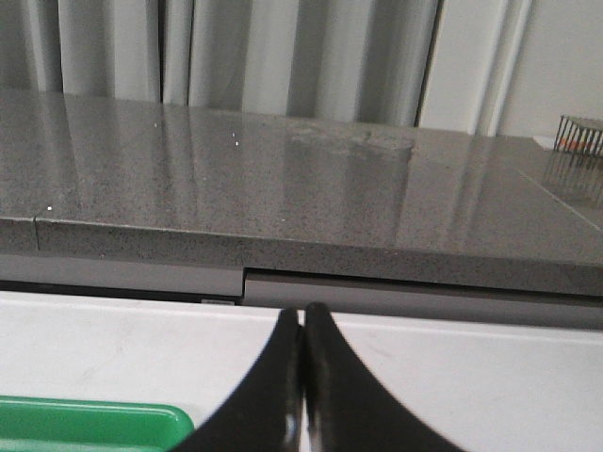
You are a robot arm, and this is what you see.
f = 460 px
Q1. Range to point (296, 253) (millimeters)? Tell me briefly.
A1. In this image, the depth of point (296, 253) is roughly 524 millimeters.

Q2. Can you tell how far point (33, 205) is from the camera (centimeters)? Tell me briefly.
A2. Point (33, 205) sits 53.2 centimeters from the camera.

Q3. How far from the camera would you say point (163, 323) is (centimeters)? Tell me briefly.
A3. Relative to the camera, point (163, 323) sits at a depth of 51.7 centimeters.

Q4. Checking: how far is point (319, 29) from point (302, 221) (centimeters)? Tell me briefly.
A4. The segment joining point (319, 29) and point (302, 221) has a length of 64.1 centimeters.

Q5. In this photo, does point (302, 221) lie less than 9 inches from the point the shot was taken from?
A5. no

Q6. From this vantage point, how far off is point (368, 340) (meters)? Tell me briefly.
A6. From the viewpoint of this photo, point (368, 340) is 0.525 meters away.

